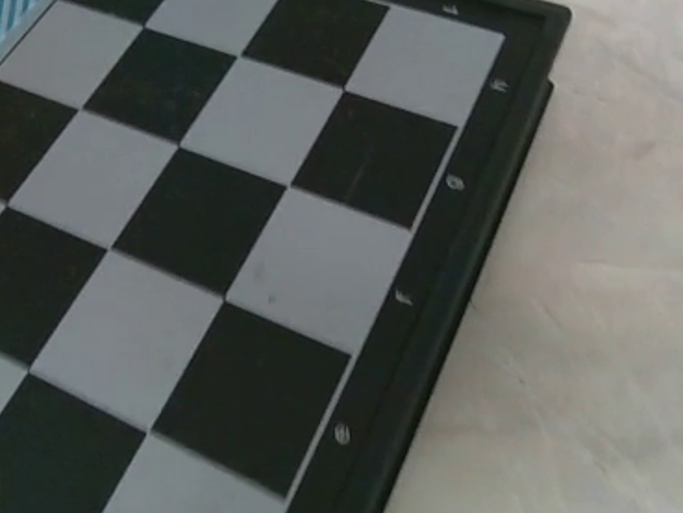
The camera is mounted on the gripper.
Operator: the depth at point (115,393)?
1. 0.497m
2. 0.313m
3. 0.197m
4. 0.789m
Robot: 3. 0.197m
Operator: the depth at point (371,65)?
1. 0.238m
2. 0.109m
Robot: 1. 0.238m
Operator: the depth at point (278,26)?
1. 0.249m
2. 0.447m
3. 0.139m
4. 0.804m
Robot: 1. 0.249m
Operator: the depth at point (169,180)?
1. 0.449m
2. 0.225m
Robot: 2. 0.225m
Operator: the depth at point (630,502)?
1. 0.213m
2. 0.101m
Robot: 1. 0.213m
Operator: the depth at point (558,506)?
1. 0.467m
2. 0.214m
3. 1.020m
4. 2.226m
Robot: 2. 0.214m
